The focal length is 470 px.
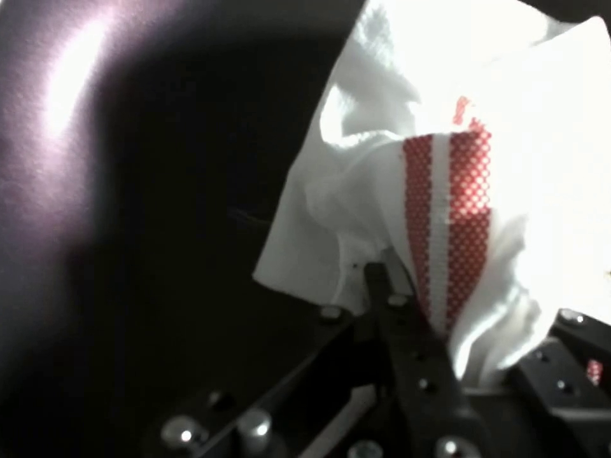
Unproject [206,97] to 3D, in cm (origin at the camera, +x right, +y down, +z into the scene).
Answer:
(-4.6, -6.2, 22.3)

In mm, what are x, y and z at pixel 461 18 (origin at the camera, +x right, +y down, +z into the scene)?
(49, -66, 144)

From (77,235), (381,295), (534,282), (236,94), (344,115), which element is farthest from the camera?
(236,94)

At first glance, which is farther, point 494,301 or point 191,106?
point 191,106

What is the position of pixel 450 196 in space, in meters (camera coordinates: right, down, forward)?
(0.033, -0.008, 0.106)

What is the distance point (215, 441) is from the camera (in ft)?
0.264

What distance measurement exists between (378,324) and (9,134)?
16.7 centimetres

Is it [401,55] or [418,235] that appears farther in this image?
[401,55]

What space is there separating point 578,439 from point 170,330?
0.160 metres

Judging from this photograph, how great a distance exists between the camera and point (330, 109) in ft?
0.515

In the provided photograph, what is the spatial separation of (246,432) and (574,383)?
0.063 m

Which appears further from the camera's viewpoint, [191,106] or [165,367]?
[191,106]

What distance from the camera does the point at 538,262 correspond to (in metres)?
0.099

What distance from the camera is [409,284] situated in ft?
0.449

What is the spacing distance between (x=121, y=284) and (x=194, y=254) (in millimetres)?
32

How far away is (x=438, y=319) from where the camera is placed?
0.357 ft

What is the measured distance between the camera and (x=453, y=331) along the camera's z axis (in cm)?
10.3

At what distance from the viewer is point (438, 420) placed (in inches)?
3.02

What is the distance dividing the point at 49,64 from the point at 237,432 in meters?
0.186

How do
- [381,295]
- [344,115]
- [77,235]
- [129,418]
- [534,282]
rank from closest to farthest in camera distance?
[534,282] → [381,295] → [344,115] → [129,418] → [77,235]

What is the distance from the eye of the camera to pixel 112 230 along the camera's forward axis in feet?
0.674

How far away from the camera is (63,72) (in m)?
0.206

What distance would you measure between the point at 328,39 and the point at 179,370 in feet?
0.526
